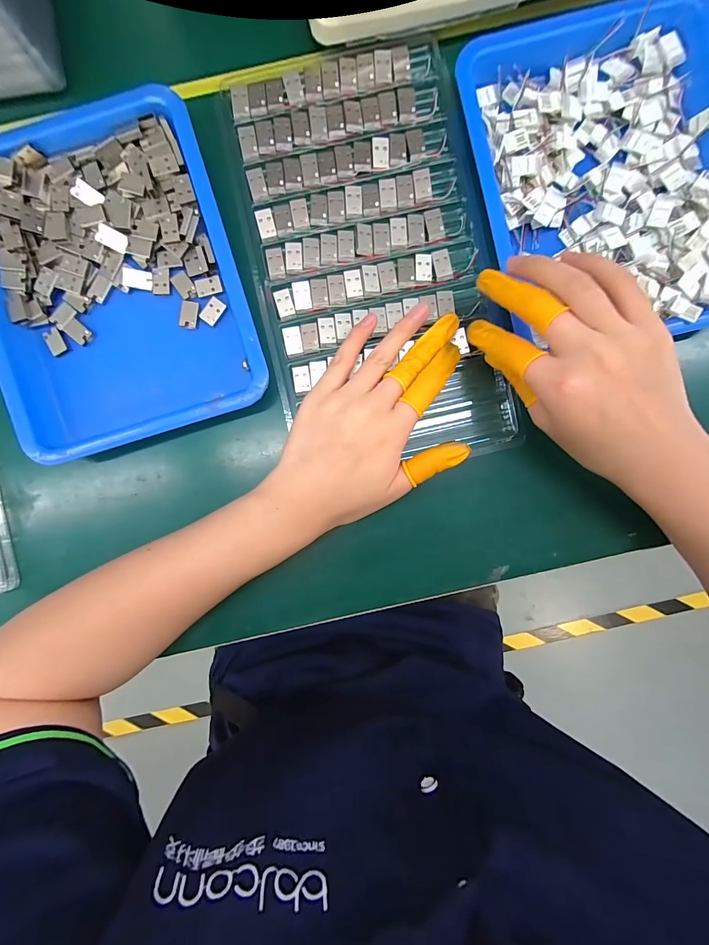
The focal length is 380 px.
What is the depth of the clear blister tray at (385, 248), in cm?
26.9
